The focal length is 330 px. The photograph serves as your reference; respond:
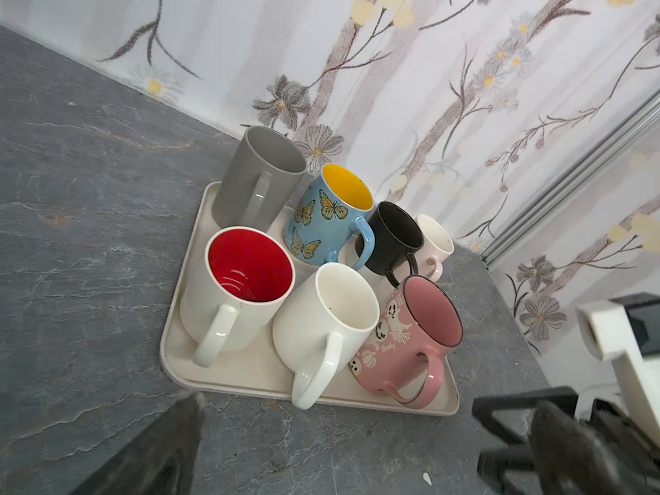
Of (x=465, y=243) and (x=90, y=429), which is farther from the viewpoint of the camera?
(x=465, y=243)

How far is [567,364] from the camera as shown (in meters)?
0.704

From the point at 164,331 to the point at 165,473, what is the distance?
239 millimetres

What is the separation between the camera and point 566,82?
624mm

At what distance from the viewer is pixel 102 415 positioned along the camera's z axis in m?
0.265

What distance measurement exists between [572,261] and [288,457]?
0.772 meters

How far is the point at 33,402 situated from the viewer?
25.2 cm

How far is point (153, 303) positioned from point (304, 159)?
22.0 centimetres

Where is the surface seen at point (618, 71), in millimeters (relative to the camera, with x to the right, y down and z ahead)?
(612, -348, 616)

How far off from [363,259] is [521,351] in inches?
18.63

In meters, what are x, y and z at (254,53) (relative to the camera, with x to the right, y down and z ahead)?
(-0.120, -0.299, 0.541)

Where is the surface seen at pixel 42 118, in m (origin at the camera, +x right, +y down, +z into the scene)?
(-0.316, -0.136, 0.399)

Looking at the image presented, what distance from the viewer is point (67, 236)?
331 mm

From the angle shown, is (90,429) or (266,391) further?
(266,391)

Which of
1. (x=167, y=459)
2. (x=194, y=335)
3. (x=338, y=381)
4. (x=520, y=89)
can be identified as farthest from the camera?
(x=520, y=89)

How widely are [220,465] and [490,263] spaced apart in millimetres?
859

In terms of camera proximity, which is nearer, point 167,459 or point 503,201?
point 167,459

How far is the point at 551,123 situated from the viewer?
27.00 inches

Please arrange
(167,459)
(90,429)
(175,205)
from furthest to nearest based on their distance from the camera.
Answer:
(175,205), (90,429), (167,459)

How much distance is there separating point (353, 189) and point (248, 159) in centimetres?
15.7

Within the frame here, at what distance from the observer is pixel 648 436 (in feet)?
0.625

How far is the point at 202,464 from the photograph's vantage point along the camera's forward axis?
0.906ft

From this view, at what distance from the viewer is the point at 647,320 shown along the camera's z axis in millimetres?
182
